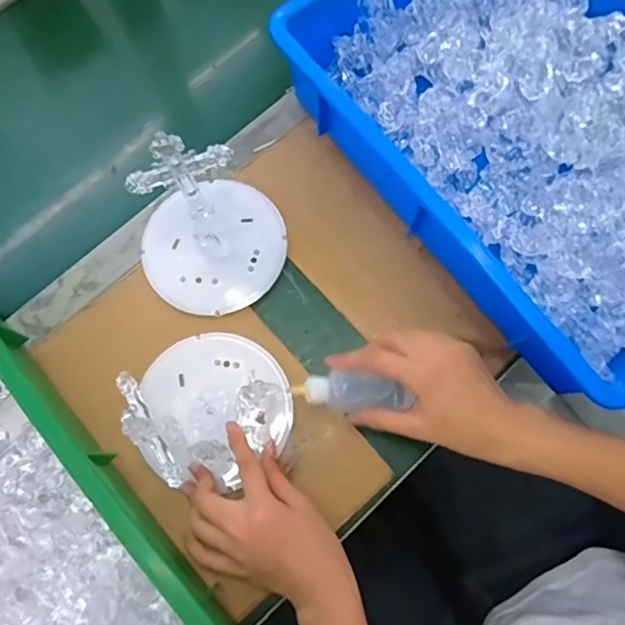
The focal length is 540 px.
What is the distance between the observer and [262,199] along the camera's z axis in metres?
0.500

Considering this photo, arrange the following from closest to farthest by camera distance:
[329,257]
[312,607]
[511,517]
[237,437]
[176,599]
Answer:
1. [176,599]
2. [312,607]
3. [237,437]
4. [329,257]
5. [511,517]

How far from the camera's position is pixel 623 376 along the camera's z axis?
0.405 metres

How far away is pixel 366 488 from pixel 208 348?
0.178 metres

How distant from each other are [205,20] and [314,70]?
115.0 centimetres

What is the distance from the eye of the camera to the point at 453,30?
1.581ft

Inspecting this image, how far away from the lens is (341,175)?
51.0 centimetres

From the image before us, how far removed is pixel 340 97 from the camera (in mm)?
432

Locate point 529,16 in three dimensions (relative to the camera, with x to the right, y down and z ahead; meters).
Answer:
(0.181, -0.248, 0.449)

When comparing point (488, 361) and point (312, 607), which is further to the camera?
point (488, 361)

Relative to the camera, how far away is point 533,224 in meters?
0.446

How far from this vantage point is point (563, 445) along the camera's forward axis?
0.368 metres

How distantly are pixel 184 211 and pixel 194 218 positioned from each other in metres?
0.011

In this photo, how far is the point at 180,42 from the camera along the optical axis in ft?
4.759

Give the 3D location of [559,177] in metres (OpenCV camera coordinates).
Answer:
(0.208, -0.113, 0.451)

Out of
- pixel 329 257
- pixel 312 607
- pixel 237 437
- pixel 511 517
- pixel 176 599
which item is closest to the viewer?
pixel 176 599

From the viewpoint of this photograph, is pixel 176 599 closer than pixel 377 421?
Yes

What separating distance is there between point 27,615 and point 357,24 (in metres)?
0.547

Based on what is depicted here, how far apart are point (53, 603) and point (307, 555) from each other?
0.611 feet

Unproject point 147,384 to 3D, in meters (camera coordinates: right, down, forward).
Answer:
(-0.138, 0.061, 0.450)

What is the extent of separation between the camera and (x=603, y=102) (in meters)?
0.446

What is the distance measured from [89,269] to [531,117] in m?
0.416
